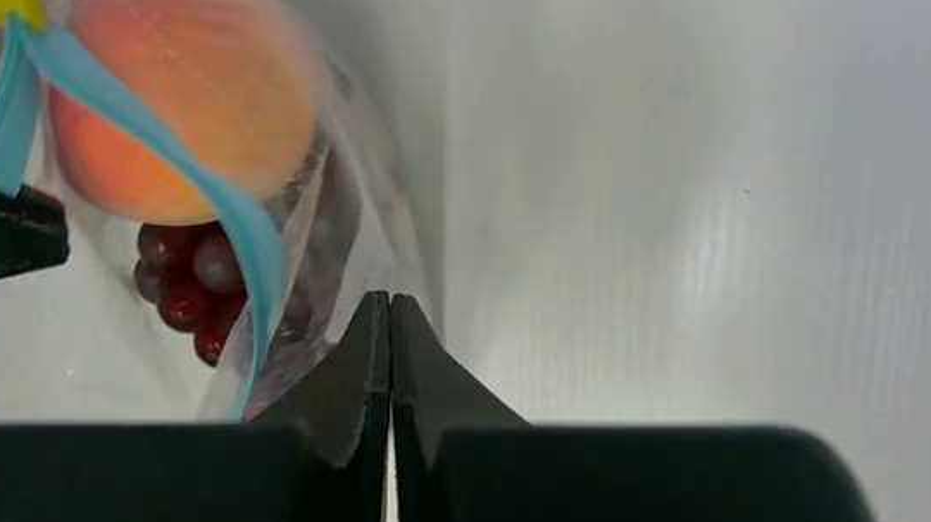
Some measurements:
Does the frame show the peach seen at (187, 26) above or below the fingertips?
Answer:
above
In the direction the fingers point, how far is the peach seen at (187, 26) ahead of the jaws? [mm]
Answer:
61
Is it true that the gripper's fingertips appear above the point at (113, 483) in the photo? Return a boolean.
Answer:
true
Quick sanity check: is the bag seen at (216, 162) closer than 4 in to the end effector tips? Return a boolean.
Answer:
true
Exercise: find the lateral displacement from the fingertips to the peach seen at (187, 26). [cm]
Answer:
5 to the left
